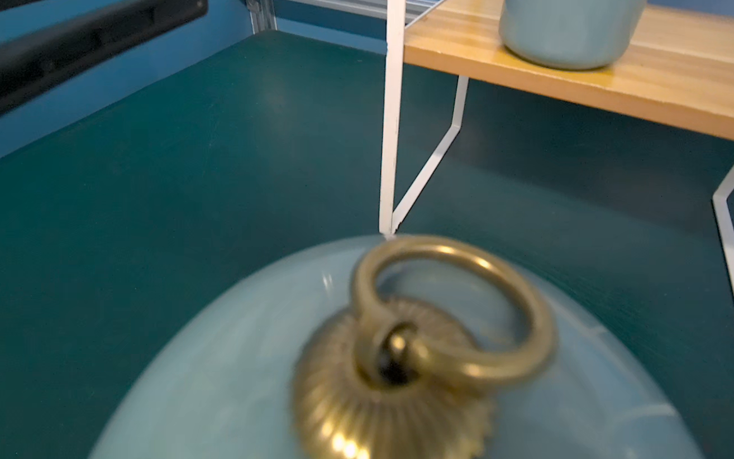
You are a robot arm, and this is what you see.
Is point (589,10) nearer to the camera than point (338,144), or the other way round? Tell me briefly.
Should be point (589,10).

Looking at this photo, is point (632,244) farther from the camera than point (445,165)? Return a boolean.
False

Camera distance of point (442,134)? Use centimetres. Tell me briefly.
Approximately 51.8 centimeters.

